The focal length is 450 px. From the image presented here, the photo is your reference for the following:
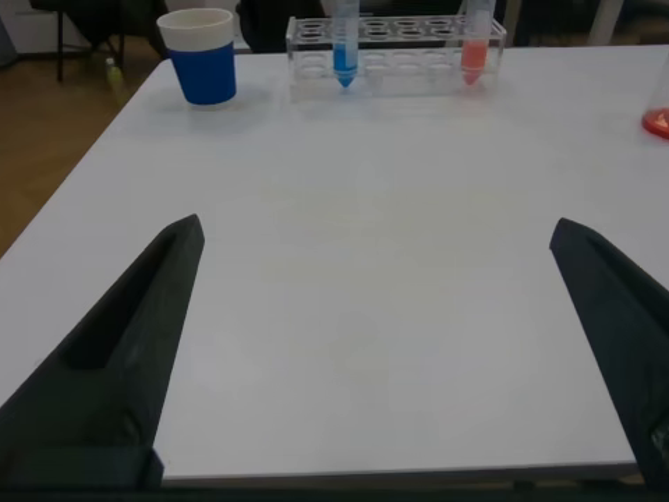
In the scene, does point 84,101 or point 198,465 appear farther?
point 84,101

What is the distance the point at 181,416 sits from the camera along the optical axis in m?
0.24

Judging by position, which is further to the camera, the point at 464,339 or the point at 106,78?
the point at 106,78

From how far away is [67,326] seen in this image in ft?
0.93

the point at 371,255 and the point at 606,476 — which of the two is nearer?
the point at 606,476

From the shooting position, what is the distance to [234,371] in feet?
0.84

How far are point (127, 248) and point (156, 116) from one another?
0.22 meters

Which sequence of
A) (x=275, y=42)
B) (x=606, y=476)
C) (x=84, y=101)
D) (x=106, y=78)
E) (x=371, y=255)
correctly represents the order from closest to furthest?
(x=606, y=476) < (x=371, y=255) < (x=275, y=42) < (x=84, y=101) < (x=106, y=78)

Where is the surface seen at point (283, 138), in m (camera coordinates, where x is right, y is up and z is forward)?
(-0.051, 0.113, 0.454)

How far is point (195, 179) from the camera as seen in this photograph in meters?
0.41

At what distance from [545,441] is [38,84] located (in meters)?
3.02

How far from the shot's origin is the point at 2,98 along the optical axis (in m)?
2.35

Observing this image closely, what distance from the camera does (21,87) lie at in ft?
8.05

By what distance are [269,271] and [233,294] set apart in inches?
1.20

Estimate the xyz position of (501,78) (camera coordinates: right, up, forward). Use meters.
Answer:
(0.207, 0.214, 0.554)

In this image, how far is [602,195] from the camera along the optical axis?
0.37m

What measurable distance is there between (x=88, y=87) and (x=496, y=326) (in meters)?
2.75

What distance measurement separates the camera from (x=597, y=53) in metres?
0.61

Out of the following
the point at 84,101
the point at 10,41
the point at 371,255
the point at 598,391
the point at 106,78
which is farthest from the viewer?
the point at 10,41

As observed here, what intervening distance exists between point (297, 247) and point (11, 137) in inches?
89.32

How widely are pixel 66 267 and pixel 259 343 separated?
16.4cm

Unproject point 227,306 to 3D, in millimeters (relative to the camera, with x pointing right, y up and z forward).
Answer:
(-69, -36, 293)

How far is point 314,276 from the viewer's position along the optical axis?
31.1cm
